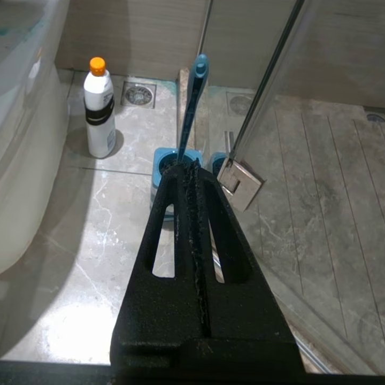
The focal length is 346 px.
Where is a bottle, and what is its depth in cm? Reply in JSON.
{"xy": [99, 109], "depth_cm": 75.5}
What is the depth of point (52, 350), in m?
0.678
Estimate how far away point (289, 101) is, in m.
0.397
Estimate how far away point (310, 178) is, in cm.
43.8
